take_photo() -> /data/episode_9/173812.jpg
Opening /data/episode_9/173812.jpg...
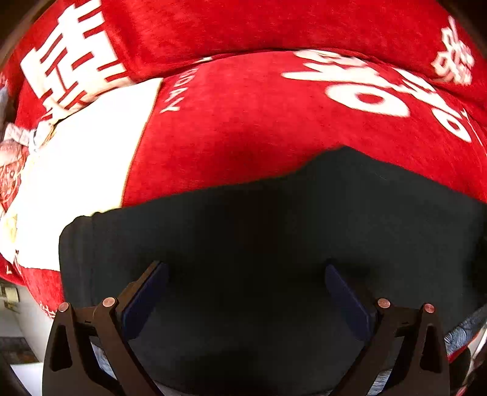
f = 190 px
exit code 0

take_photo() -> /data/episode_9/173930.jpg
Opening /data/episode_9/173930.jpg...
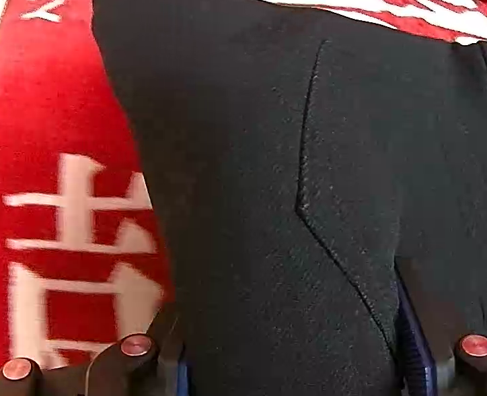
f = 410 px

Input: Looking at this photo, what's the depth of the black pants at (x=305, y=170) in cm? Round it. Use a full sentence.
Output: The black pants at (x=305, y=170) are at a depth of 9 cm.
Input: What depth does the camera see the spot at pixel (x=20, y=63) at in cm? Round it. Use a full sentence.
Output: The range from the camera to the spot at pixel (x=20, y=63) is 26 cm.
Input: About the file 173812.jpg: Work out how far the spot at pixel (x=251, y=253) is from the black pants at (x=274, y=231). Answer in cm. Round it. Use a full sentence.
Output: Between the spot at pixel (x=251, y=253) and the black pants at (x=274, y=231), the distance is 2 cm.
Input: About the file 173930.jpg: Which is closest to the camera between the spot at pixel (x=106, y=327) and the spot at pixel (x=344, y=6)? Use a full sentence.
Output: Comparing the spot at pixel (x=106, y=327) and the spot at pixel (x=344, y=6), the smaller distance from the camera belongs to the spot at pixel (x=106, y=327).
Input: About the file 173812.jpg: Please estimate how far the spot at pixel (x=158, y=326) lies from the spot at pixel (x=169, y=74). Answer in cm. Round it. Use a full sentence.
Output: The distance of the spot at pixel (x=158, y=326) from the spot at pixel (x=169, y=74) is about 38 cm.
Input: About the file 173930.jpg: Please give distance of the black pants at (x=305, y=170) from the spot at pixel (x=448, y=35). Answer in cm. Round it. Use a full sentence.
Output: The estimated distance from the spot at pixel (x=448, y=35) to the black pants at (x=305, y=170) is 38 cm.
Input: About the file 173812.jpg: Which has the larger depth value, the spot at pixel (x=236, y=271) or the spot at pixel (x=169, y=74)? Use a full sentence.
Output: Ranking the spot at pixel (x=236, y=271) and the spot at pixel (x=169, y=74) by depth, the farther comes out as the spot at pixel (x=169, y=74).
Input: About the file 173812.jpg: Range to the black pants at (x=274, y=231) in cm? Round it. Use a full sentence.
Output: The distance between the lens and the black pants at (x=274, y=231) is 11 cm.
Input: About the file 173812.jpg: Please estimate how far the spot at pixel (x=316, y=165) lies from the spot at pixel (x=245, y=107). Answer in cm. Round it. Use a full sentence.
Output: As the crow flies, the spot at pixel (x=316, y=165) to the spot at pixel (x=245, y=107) is 11 cm.
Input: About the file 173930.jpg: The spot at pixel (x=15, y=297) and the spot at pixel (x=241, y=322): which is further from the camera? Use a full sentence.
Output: Between the spot at pixel (x=15, y=297) and the spot at pixel (x=241, y=322), the greater distance from the camera belongs to the spot at pixel (x=15, y=297).
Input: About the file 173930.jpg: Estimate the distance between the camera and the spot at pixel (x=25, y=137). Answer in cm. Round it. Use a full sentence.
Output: The scene depth at the spot at pixel (x=25, y=137) is 23 cm.
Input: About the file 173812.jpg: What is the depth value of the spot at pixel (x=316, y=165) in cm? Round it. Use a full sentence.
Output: From where the picture was taken, the spot at pixel (x=316, y=165) is about 12 cm away.
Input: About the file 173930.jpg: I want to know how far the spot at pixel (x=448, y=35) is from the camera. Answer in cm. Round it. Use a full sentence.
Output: The distance from the camera to the spot at pixel (x=448, y=35) is 38 cm.
